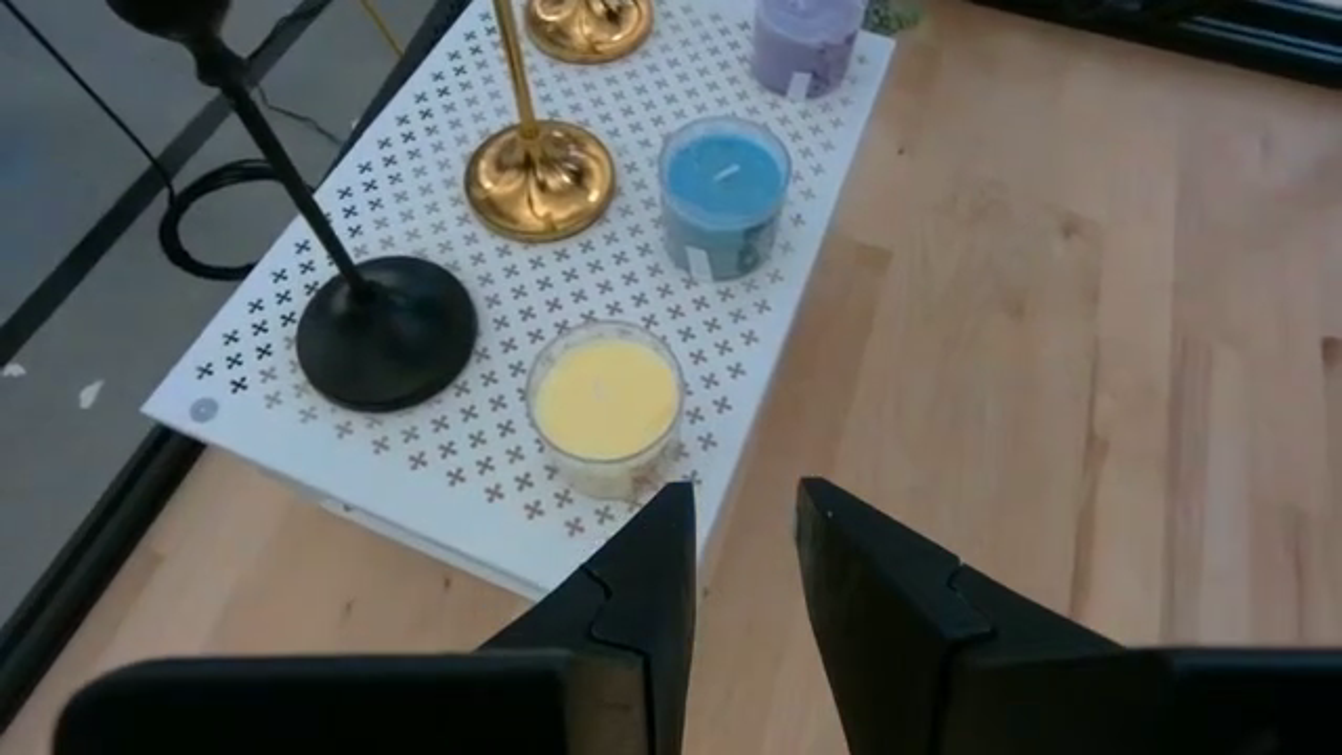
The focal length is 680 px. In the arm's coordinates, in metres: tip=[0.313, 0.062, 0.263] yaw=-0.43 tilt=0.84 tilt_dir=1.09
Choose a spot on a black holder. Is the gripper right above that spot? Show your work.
Black holder: at (384, 342)
Going straight down, the gripper lands at: (672, 671)
Gap right in the image ≈ -0.113 m
Gap up in the image ≈ 0.097 m
Image right, in the arm's axes = (cos(yaw), sin(yaw)) = (cos(-0.43), sin(-0.43)) = (0.909, -0.417)
Image up, in the arm's axes = (-sin(yaw), cos(yaw)) = (0.417, 0.909)
Move = gap right · image right + gap up · image up = -0.113 · (0.909, -0.417) + 0.097 · (0.417, 0.909) = (-0.062, 0.135) m
Target = tip + move = (0.313, 0.062) + (-0.062, 0.135) = (0.251, 0.197) m
Length of the move = √((-0.062)² + 0.135²) = 0.149 m
Lined up (within 0.02 m)? 0.149 ≥ 0.02, so no
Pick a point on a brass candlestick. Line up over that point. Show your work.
Brass candlestick: at (542, 166)
Going straight down, the gripper lands at: (672, 671)
Gap right in the image ≈ -0.063 m
Gap up in the image ≈ 0.185 m
Image right, in the arm's axes = (cos(yaw), sin(yaw)) = (cos(-0.43), sin(-0.43)) = (0.909, -0.417)
Image up, in the arm's axes = (-sin(yaw), cos(yaw)) = (0.417, 0.909)
Move = gap right · image right + gap up · image up = -0.063 · (0.909, -0.417) + 0.185 · (0.417, 0.909) = (0.020, 0.194) m
Target = tip + move = (0.313, 0.062) + (0.020, 0.194) = (0.333, 0.256) m
Length of the move = √(0.020² + 0.194²) = 0.195 m
Lined up before the move (within 0.02 m)? 0.195 ≥ 0.02, so no
